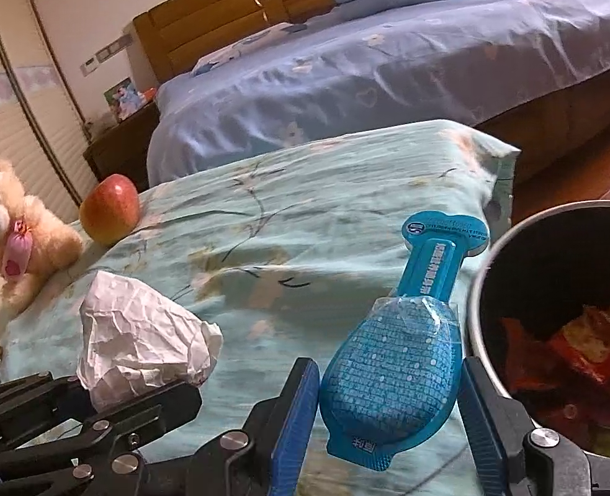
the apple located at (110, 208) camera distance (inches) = 17.7
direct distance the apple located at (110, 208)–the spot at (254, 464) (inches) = 17.9
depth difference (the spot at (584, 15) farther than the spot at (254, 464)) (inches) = 24.7
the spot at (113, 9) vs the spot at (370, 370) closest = spot at (370, 370)
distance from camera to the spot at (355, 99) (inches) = 24.4
